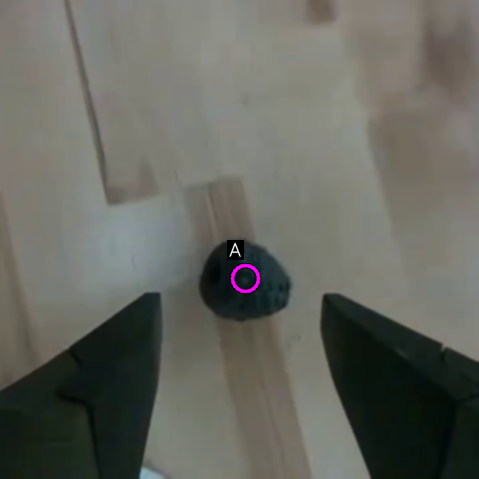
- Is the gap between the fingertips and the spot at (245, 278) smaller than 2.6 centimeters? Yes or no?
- Yes.
